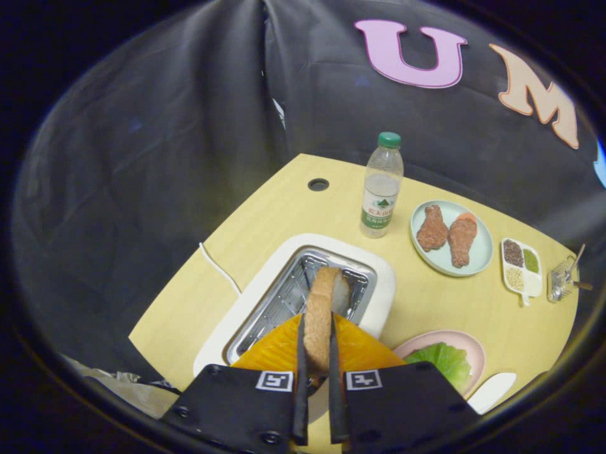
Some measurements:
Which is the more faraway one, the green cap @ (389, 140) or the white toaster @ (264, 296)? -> green cap
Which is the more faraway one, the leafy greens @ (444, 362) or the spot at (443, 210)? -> spot at (443, 210)
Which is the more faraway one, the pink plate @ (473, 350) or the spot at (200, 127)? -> spot at (200, 127)
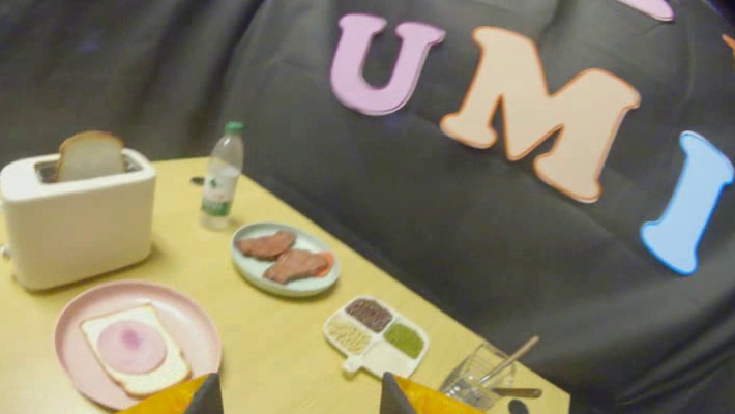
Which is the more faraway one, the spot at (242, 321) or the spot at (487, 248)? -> spot at (487, 248)
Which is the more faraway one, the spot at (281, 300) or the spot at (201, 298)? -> spot at (281, 300)
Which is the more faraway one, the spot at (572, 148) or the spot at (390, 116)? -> spot at (390, 116)
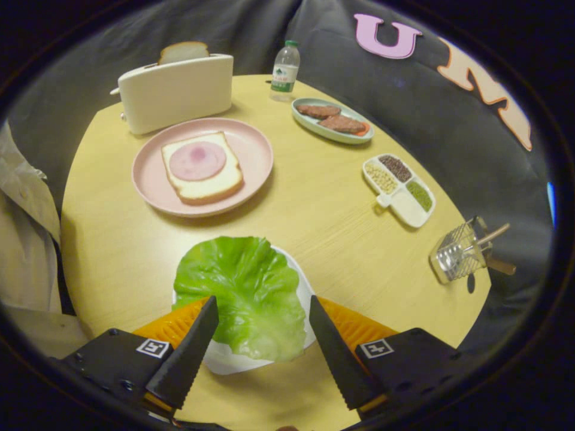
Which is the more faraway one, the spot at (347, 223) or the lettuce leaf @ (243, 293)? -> spot at (347, 223)
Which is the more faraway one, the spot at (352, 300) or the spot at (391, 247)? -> spot at (391, 247)
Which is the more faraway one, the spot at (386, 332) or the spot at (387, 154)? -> spot at (387, 154)
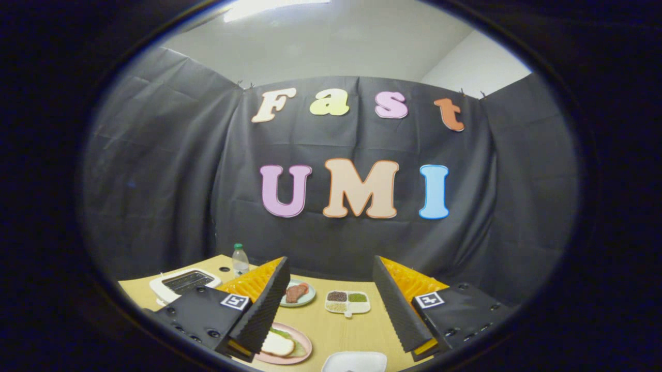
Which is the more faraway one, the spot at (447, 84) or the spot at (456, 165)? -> spot at (447, 84)
